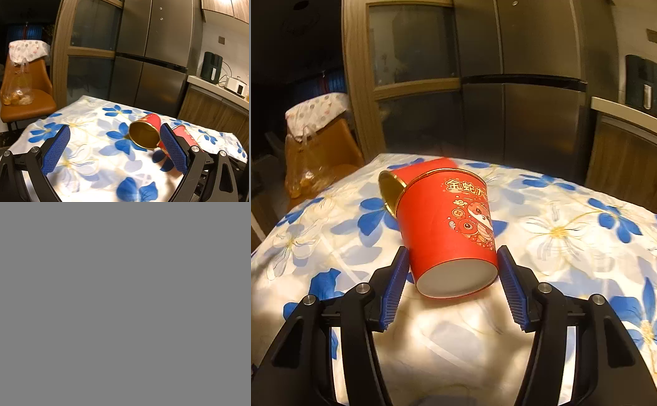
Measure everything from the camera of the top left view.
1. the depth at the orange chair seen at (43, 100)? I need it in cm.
67.8
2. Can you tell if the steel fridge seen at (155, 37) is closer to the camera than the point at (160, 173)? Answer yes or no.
No
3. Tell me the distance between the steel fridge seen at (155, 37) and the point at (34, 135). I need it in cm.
93.0
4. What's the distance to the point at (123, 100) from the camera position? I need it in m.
1.142
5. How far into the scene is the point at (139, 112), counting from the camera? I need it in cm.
41.5
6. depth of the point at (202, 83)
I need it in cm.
71.5
